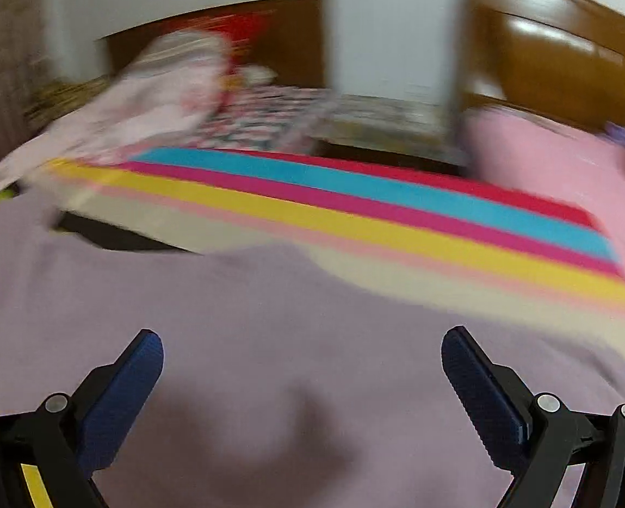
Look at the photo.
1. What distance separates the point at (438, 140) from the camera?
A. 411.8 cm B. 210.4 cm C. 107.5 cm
C
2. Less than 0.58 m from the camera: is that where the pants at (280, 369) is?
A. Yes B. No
A
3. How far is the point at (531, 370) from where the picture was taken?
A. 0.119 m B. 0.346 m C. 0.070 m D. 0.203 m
D
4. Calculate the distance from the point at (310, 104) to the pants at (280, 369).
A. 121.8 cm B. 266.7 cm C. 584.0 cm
A
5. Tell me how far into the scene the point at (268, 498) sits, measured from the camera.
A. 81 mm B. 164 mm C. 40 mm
B
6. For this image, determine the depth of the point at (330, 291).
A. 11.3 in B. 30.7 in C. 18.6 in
A
